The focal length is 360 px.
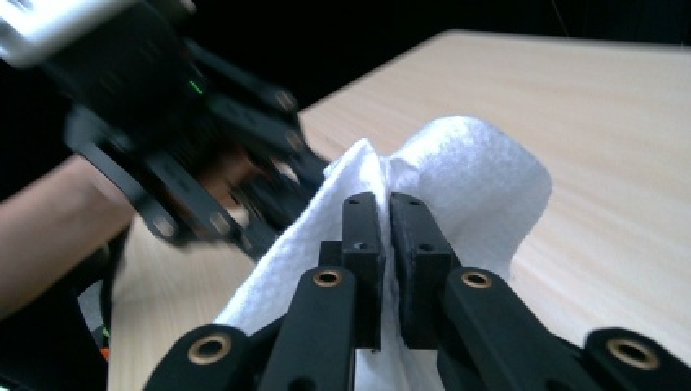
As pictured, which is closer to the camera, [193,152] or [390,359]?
[390,359]

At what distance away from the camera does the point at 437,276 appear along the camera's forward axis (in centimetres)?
7.2

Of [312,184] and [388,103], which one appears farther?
[388,103]

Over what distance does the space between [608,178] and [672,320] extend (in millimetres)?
114

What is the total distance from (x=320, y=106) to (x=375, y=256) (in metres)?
0.49

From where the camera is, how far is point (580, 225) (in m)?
0.24

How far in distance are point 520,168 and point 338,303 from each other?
90 millimetres

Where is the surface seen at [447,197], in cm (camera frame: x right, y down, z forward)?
(3.3, 0.1, 11.4)

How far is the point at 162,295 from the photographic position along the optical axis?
32.8 cm

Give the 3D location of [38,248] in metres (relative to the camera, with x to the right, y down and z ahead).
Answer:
(-0.216, 0.037, 0.247)

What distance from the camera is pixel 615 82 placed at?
0.35m

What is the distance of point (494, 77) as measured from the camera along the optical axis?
435 millimetres

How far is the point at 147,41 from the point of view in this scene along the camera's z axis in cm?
13.6

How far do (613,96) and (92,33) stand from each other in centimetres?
40.3

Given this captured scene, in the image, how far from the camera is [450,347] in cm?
6.7

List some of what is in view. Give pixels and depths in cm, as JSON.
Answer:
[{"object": "white wipe", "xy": [481, 171], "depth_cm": 11.5}]

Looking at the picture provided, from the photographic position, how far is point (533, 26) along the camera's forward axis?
135.4cm

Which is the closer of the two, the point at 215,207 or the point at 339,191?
the point at 339,191
